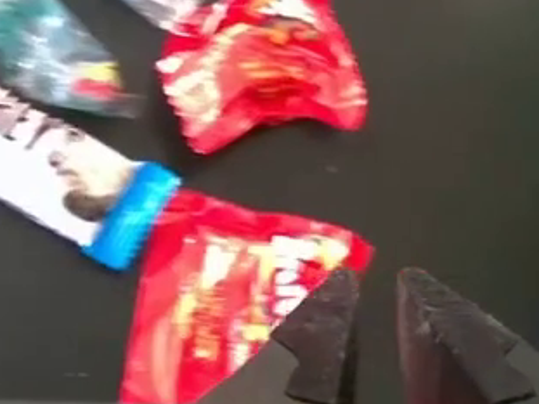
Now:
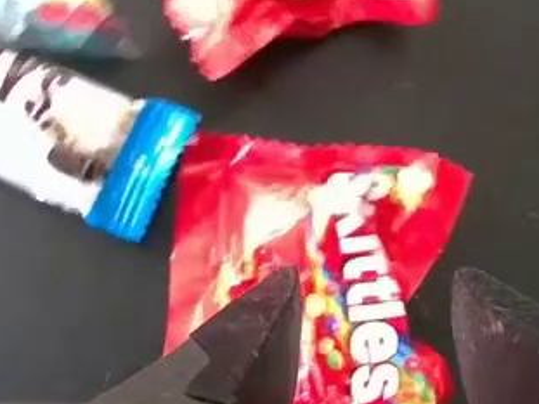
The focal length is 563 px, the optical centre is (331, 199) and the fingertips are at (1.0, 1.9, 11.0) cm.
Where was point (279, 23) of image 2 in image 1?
[252, 117]
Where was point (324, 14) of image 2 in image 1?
[281, 110]
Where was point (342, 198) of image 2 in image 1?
[283, 256]
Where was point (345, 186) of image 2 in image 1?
[285, 247]
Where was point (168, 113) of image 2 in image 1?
[159, 174]
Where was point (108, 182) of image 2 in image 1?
[105, 224]
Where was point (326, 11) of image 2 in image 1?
[283, 107]
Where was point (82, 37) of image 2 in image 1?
[97, 104]
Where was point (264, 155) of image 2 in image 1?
[224, 214]
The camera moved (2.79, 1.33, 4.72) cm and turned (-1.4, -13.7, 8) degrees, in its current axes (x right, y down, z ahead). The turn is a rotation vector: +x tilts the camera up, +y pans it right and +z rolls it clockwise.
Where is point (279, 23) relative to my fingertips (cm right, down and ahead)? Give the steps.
Match in image 1: (252, 117)
Lens distortion: small
With the camera's turn undone = (252, 117) rotated by (1.4, 13.7, -8) degrees = (375, 106)
Disparity in x = 375 - 279 = 96 px
Pixels from centre = 375 - 331 = 44 px
Depth = (focal length * move right - pixels from centre * move ahead) / disparity = (563 * 2.79 - 44 * 4.72) / 96 = (1570.77 - 207.68) / 96 = 1363.09 / 96 = 14.2 cm
Right of the camera = (x - centre x) * depth / focal length = (279 - 331) * 14.2 / 563 = -1.3 cm
Down from the camera = (y - centre y) * depth / focal length = (23 - 199) * 14.2 / 563 = -4.4 cm
From the fingertips = (right, down, depth) - fingertips = (-1.3, -4.4, 14.2) - (1.0, 1.9, 11.0) = (-2.3, -6.3, 3.2) cm
Between the fingers? no
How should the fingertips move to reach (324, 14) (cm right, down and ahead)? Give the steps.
Match in image 1: (281, 110)
Lens distortion: small
With the camera's turn undone = (281, 110) rotated by (1.4, 13.7, -8) degrees = (403, 94)
Disparity in y = 94 - 14 = 80 px
Pixels from centre = 94 - 199 = -105 px
Depth = (focal length * move down - pixels from centre * move ahead) / disparity = (563 * 1.33 - (-105) * 4.72) / 80 = (748.79 - (-495.6)) / 80 = 1244.39 / 80 = 15.6 cm
Right of the camera = (x - centre x) * depth / focal length = (324 - 331) * 15.6 / 563 = -0.2 cm
Down from the camera = (y - centre y) * depth / focal length = (14 - 199) * 15.6 / 563 = -5.1 cm
From the fingertips = (right, down, depth) - fingertips = (-0.2, -5.1, 15.6) - (1.0, 1.9, 11.0) = (-1.2, -7.0, 4.6) cm
Between the fingers? no
